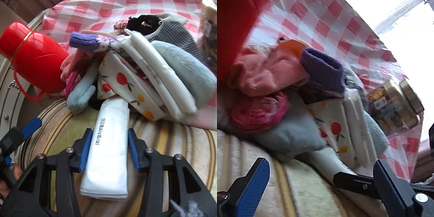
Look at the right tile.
Of the spot at pixel [393, 184] and the spot at pixel [298, 84], the shallower in depth is the spot at pixel [393, 184].
Measured in 3D, the distance from the spot at pixel [270, 86] to the spot at pixel [274, 139] is 5.9 cm.
The photo places the spot at pixel [275, 129] at a depth of 18.6 cm.
From the lens, the spot at pixel [315, 11] is about 58.2 cm away.
The spot at pixel [274, 139] is at a depth of 18.1 cm.
